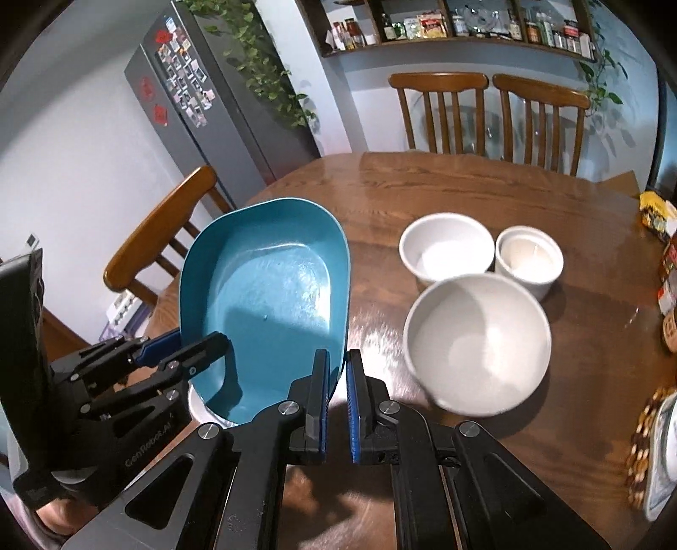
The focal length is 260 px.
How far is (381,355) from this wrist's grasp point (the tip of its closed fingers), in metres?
0.165

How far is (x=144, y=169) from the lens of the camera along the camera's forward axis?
4.326 ft

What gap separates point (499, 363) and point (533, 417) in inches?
2.82

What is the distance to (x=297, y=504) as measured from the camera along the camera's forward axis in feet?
0.653

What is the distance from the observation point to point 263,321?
0.152 meters

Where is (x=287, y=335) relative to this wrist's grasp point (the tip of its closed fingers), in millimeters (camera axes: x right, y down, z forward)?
(-29, -11, 15)

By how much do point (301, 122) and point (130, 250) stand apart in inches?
44.63

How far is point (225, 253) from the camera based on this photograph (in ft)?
0.568

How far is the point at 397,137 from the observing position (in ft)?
4.253

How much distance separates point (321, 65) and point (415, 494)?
1.477m

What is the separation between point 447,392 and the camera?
8.54 inches

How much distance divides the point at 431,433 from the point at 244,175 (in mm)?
1473

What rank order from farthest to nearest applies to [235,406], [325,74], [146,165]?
[146,165] → [325,74] → [235,406]

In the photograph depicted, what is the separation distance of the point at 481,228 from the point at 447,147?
38.44 inches

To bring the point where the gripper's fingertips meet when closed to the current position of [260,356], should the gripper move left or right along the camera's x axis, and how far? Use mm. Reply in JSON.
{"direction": "left", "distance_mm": 46}

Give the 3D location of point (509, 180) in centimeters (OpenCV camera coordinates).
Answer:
(33.8, -21.2, 39.4)

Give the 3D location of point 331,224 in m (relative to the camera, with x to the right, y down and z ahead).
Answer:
(-0.002, -0.037, 0.143)

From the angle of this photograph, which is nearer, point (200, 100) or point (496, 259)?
point (496, 259)

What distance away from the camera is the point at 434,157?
510mm

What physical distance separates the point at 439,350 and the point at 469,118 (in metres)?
1.246

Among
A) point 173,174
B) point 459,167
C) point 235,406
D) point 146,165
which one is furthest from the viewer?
point 173,174

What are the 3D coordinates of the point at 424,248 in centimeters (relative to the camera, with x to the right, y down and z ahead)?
(12.0, -5.6, 33.7)

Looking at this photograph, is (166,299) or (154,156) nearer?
(166,299)

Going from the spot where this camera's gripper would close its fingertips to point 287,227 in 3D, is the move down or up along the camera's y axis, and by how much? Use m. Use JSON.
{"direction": "up", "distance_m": 0.076}

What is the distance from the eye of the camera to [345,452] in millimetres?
226

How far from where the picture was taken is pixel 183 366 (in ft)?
0.424

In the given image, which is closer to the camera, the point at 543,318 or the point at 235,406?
the point at 235,406
